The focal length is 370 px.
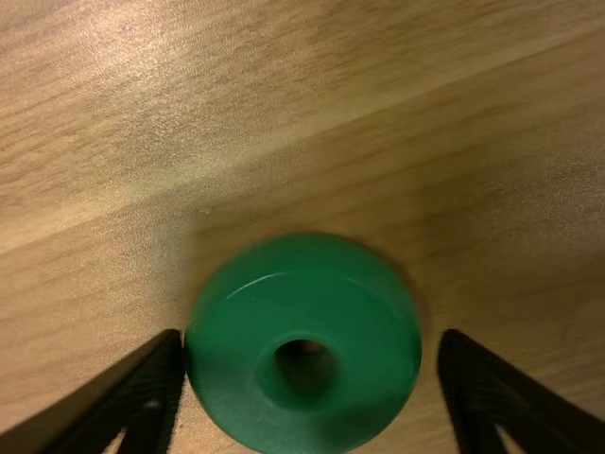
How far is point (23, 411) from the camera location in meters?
0.109

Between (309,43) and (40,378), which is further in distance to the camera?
(40,378)

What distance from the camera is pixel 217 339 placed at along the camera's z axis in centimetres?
8.2

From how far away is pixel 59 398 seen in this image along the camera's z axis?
0.108m

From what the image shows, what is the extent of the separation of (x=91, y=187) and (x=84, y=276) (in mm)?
25

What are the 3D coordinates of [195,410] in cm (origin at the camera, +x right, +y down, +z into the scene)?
(-3.3, 5.6, 11.0)

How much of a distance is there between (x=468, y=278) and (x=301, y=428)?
58 millimetres

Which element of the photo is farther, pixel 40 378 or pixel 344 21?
pixel 40 378

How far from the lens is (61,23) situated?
0.266 feet

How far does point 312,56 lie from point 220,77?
2.1cm

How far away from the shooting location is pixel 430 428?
11.2cm

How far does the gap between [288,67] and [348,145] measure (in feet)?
0.073

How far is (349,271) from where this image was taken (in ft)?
0.264

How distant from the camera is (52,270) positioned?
3.82 inches

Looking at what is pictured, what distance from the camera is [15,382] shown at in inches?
4.18

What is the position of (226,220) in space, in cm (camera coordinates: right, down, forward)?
(-2.0, -0.1, 9.4)

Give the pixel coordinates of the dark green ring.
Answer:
(364, 331)
